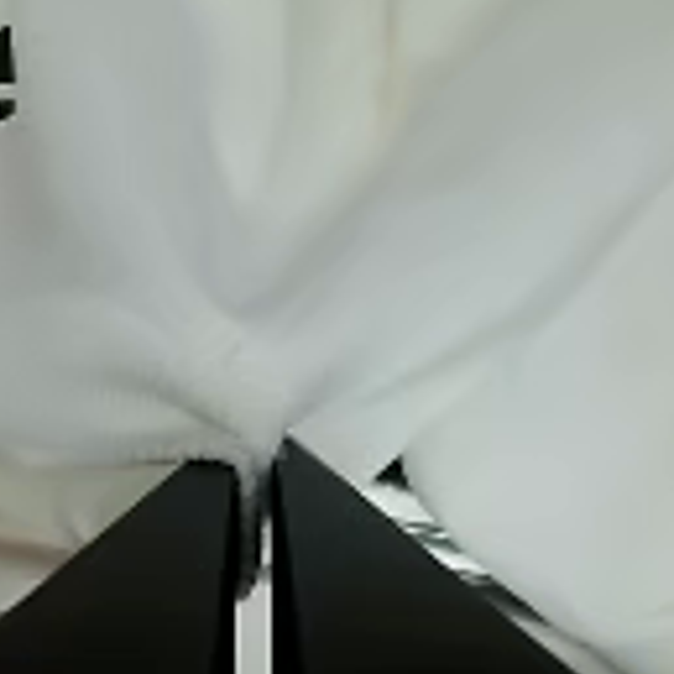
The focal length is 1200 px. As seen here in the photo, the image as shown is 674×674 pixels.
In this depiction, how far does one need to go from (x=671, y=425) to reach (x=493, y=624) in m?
0.306

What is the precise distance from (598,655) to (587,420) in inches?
3.81

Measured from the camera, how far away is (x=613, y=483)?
45.6 centimetres

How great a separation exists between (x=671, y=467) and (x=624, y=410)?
29 millimetres

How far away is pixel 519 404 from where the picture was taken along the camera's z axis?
446 mm

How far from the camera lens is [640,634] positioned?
1.533 feet

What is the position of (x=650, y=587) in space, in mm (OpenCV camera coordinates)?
(118, 95, 464)

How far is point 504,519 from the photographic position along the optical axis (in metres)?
0.460

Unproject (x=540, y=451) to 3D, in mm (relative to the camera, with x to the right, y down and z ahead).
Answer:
(75, 43, 452)

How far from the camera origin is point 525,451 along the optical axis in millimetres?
452

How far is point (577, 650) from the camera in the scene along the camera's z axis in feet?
1.566

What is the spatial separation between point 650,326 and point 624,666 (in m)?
0.135

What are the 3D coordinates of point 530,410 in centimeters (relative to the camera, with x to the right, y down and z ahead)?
(7.1, 2.7, 44.7)

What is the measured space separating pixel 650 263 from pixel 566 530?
106 mm

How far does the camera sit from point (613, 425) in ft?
1.475

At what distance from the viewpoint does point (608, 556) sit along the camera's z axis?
462 mm

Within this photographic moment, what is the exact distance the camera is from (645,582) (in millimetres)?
463
